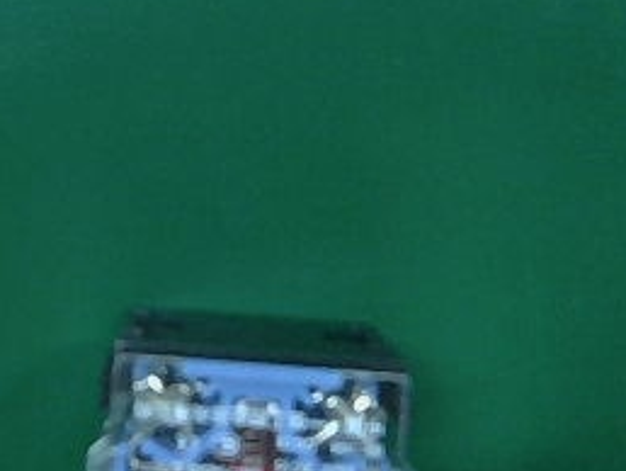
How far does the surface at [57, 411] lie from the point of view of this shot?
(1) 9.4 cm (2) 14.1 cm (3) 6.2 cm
2
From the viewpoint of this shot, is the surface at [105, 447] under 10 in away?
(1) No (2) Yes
2
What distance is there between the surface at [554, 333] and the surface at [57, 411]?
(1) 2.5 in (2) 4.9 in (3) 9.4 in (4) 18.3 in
1
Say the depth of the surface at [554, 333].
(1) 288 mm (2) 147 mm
2
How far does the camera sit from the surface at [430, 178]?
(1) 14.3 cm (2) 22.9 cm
1
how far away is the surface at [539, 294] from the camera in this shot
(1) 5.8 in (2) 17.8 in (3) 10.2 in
1
